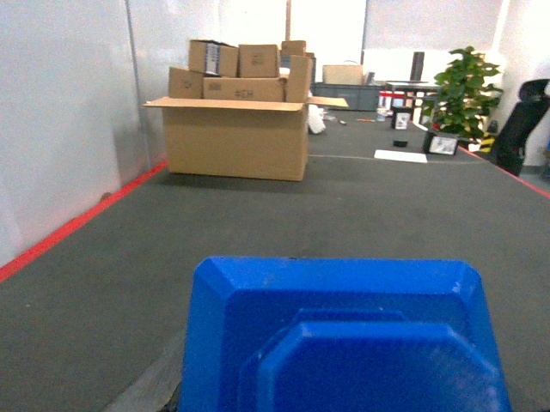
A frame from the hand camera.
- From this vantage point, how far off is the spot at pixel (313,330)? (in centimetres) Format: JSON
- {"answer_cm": 5.5}
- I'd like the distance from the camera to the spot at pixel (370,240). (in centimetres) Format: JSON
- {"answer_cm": 79.0}
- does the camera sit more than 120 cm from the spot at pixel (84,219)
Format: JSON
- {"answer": false}
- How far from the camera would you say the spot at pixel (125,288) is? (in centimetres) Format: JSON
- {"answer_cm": 60.2}
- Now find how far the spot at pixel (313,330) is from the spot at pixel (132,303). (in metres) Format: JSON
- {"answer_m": 0.582}
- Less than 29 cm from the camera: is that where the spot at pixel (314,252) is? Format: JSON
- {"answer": false}
